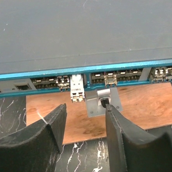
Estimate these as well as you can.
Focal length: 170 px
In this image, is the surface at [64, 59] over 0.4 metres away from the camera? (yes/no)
no
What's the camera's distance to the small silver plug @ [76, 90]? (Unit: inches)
6.8 inches
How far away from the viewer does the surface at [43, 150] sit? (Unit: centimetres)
7.9 centimetres
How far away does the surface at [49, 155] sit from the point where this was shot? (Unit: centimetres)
8.9 centimetres
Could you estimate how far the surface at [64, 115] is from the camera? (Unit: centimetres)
13.8 centimetres
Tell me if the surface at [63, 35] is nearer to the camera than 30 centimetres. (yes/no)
yes
